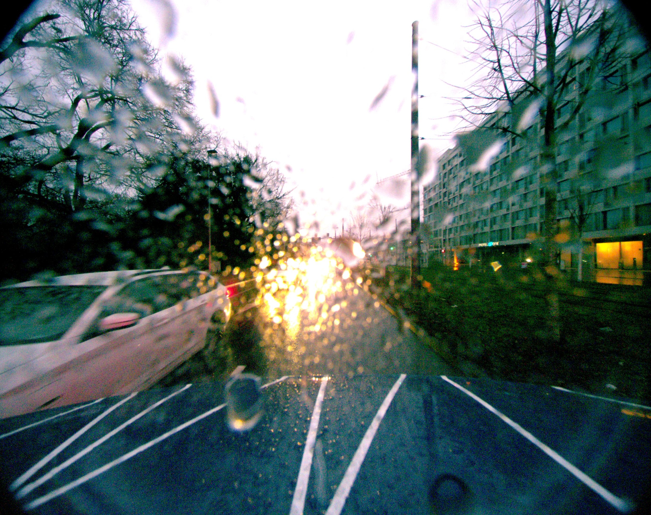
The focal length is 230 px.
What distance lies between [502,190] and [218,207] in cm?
5314

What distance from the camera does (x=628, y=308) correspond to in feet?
22.0

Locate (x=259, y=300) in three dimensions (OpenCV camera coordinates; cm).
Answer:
(-286, 173, 974)

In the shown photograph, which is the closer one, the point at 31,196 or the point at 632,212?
the point at 31,196

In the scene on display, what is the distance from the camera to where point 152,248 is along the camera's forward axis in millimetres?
11273

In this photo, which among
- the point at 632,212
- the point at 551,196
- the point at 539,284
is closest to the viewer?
the point at 539,284

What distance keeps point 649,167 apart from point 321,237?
50033mm

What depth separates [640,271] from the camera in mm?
26126

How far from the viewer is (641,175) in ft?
84.0

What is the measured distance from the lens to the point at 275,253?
35.5m

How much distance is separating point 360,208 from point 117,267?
1942 centimetres

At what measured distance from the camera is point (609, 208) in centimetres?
2851

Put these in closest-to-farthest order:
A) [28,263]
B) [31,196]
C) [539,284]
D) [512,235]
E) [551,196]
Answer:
[28,263] → [539,284] → [31,196] → [551,196] → [512,235]

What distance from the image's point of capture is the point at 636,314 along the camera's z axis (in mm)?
6071

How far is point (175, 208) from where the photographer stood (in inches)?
488

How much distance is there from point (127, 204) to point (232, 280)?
8583 millimetres

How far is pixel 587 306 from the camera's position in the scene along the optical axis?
6.93m

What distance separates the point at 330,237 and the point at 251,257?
35.6m

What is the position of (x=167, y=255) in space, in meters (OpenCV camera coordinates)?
(-8.80, -0.25, 12.65)

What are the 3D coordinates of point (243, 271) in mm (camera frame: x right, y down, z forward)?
(-7089, 1001, 19575)

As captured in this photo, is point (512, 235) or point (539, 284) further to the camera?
point (512, 235)

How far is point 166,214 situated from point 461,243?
65.5 meters
